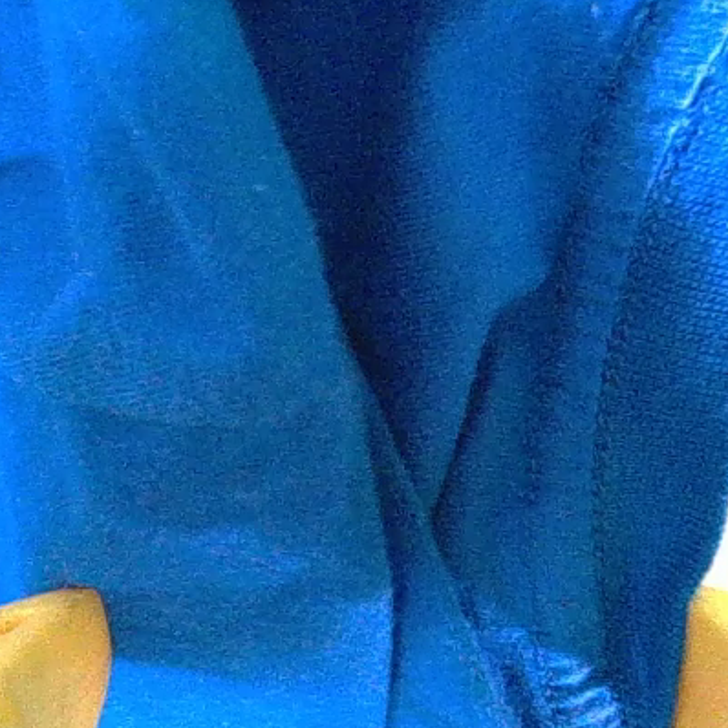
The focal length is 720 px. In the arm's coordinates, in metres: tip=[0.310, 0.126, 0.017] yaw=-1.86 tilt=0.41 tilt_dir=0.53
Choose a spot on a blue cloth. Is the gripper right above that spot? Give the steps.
Blue cloth: pixel (291, 277)
Where the gripper would land: (380, 617)
Gap right in the picture: about -0.009 m
Gap up in the picture: about 0.045 m
Picture right, in the arm's axes = (cos(yaw), sin(yaw)) = (cos(-1.86), sin(-1.86)) = (-0.285, -0.958)
Picture up, in the arm's axes = (-sin(yaw), cos(yaw)) = (0.958, -0.285)
Move = gap right * picture right + gap up * picture up = -0.009 * (-0.285, -0.958) + 0.045 * (0.958, -0.285) = (0.046, -0.004) m
New position = tip + move = (0.310, 0.126) + (0.046, -0.004) = (0.356, 0.122) m
Length of the move = sqrt(0.046^2 + (-0.004)^2) = 0.046 m
Lined up (within 0.02 m)? 0.046 >= 0.02, so no
